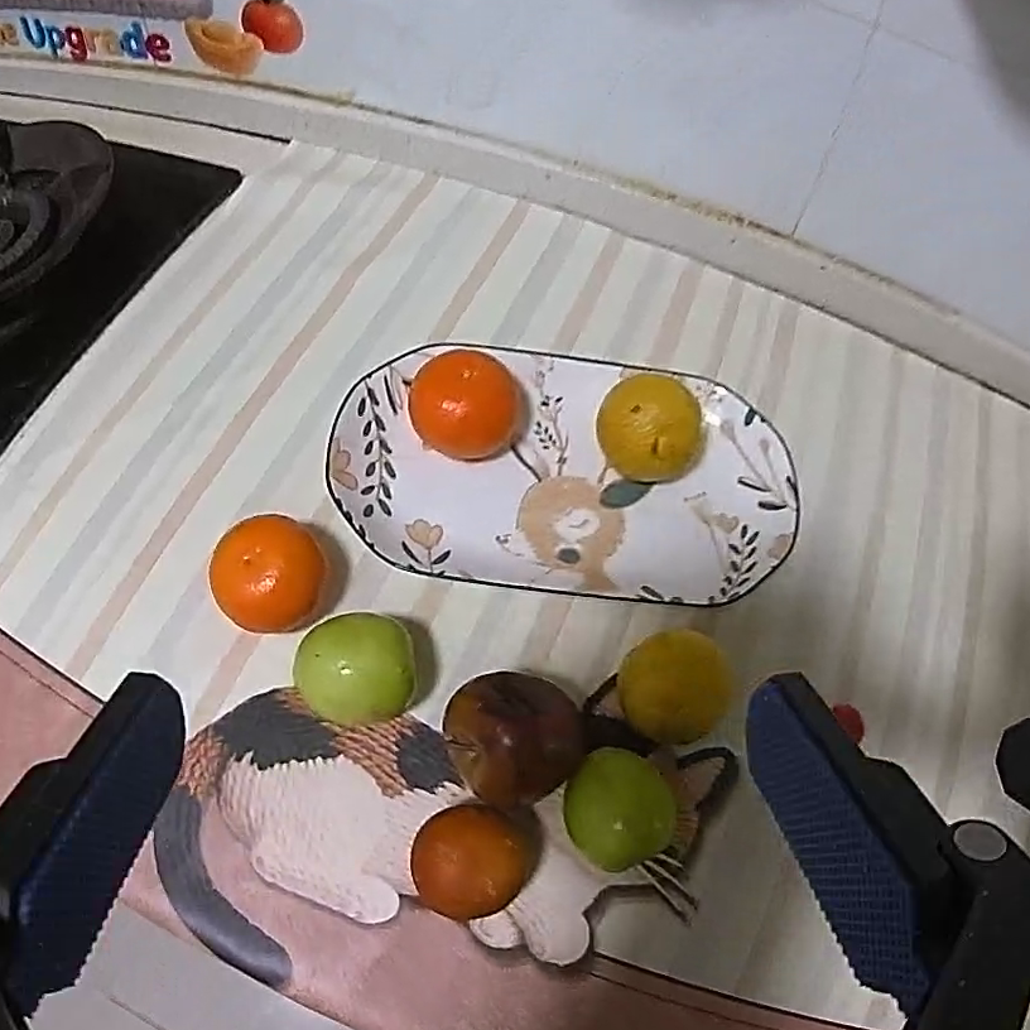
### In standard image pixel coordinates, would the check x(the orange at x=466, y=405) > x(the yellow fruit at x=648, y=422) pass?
No.

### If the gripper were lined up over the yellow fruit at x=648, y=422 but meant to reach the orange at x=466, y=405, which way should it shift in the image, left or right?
Left.

